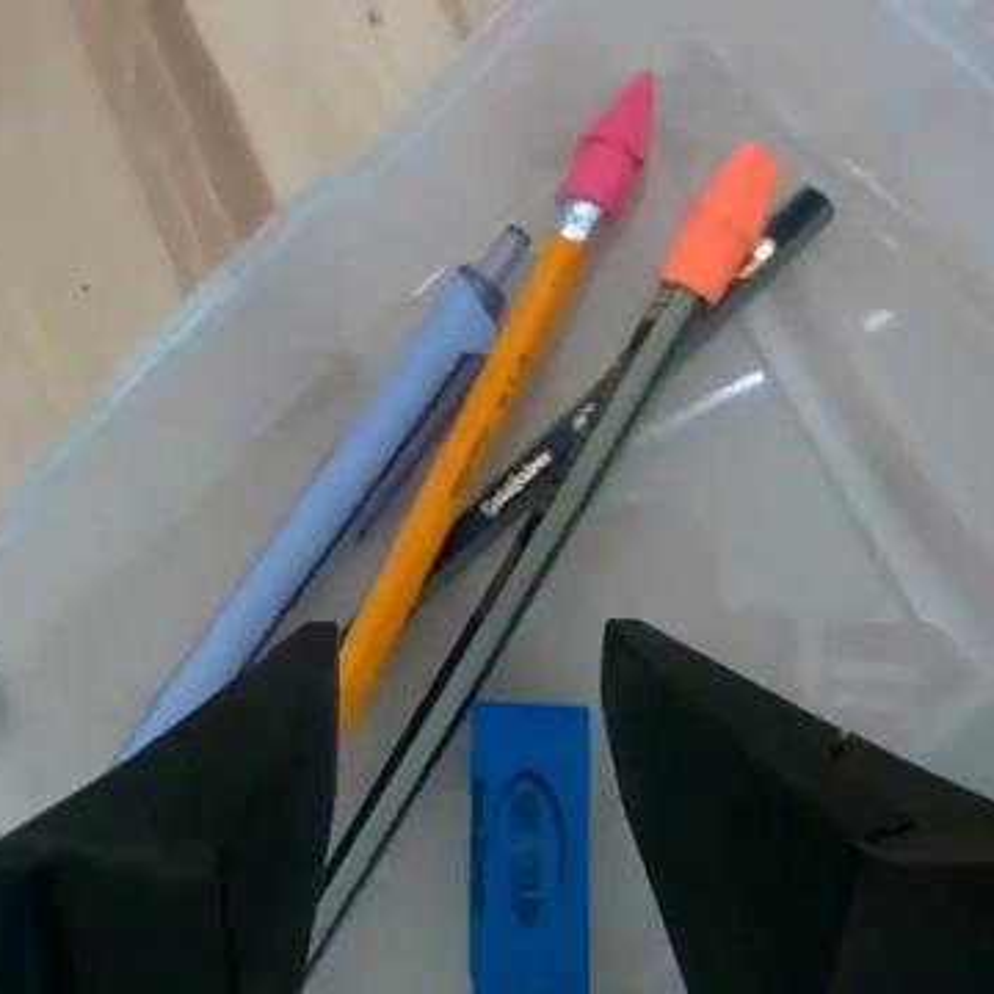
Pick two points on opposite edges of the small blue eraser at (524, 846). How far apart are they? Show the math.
Actual span ~ 1.8 cm
Edge pixels: (470, 846), (586, 846)
Span in pixels = 586 - 470 = 116 px
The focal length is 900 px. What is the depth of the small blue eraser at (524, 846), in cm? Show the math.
Distance from the camera = focal length * actual span / span in pixels = 900 * 1.8 / 116 = 14.0 cm
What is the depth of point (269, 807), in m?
0.069
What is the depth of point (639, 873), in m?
0.147
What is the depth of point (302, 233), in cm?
17.0
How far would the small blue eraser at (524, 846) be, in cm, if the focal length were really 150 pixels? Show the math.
Distance from the camera = focal length * actual span / span in pixels = 150 * 1.8 / 116 = 2.3 cm
